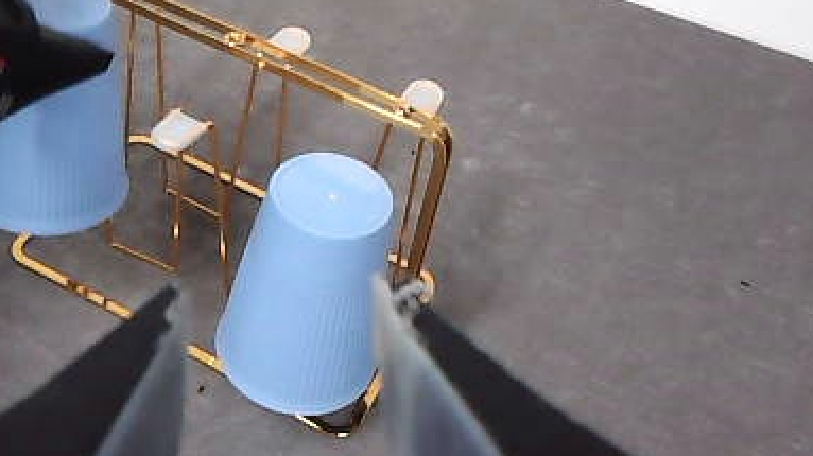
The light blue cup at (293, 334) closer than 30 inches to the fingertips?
yes
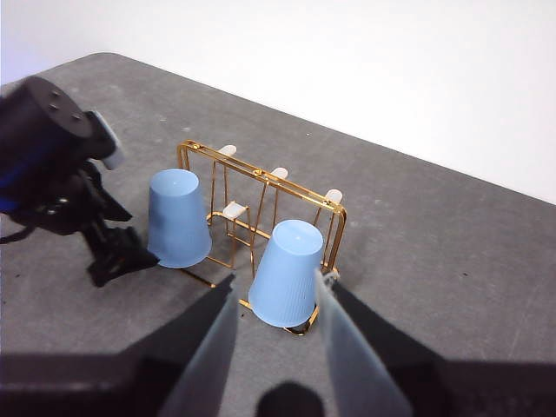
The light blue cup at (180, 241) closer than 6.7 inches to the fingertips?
no
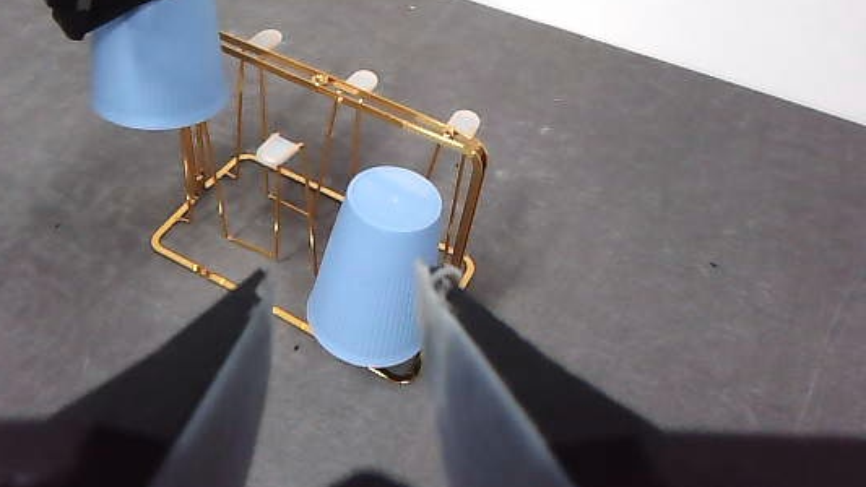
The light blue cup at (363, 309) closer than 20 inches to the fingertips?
yes
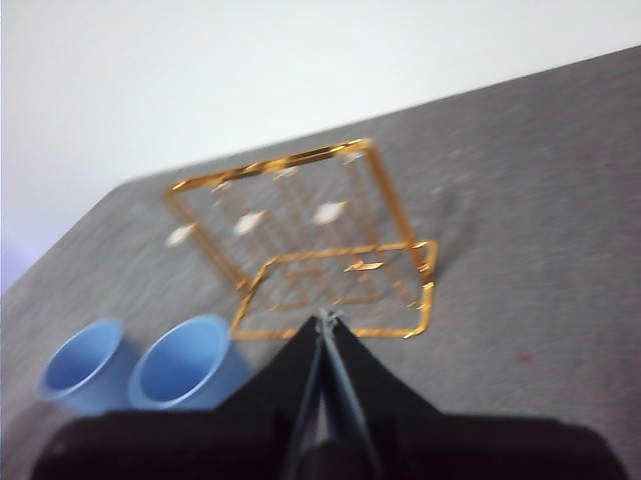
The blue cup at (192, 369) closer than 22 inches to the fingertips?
yes
